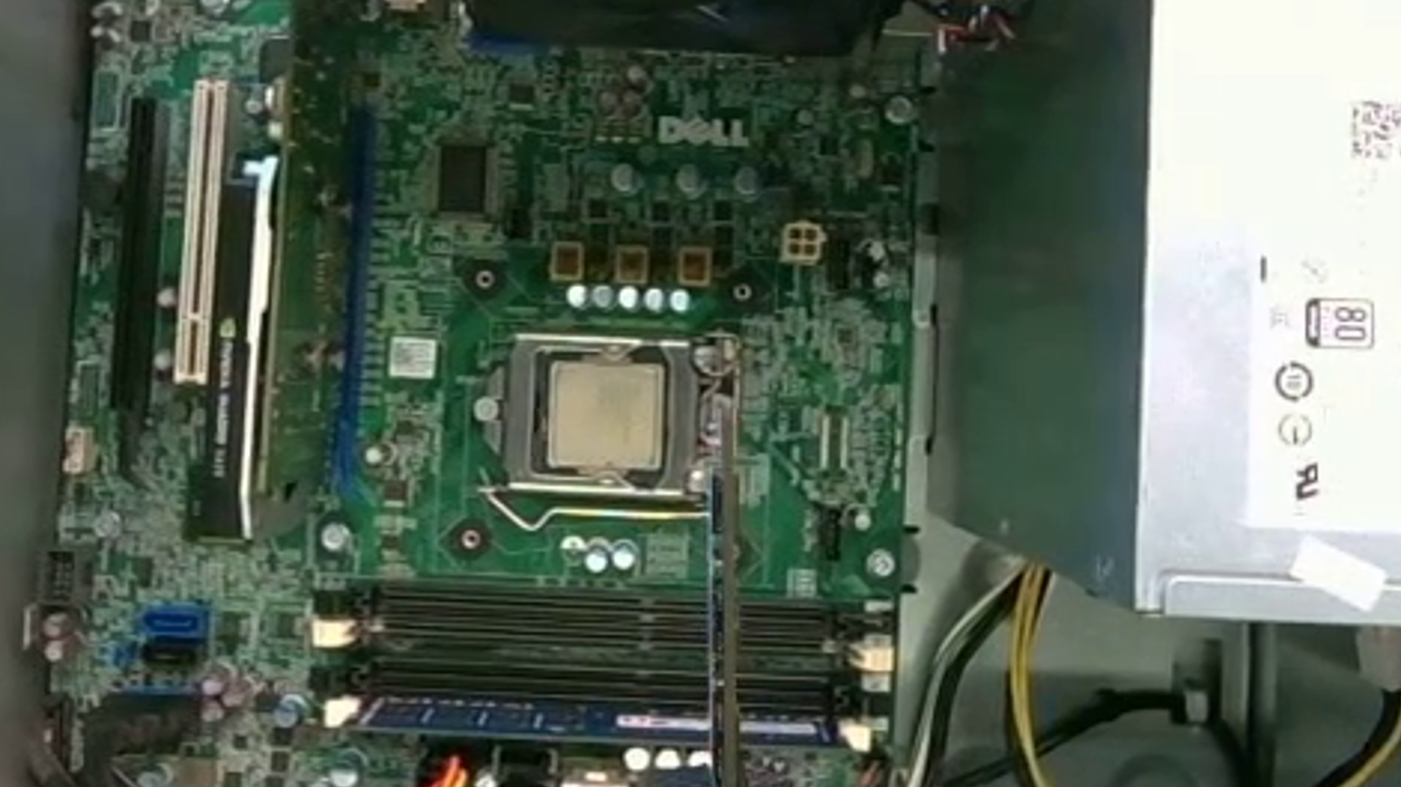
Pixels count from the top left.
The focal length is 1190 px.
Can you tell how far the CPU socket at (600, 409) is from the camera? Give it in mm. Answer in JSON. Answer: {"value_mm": 336}
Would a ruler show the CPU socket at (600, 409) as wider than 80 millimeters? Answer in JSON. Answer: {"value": false}
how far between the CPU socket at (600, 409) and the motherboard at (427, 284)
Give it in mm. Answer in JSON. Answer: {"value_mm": 62}
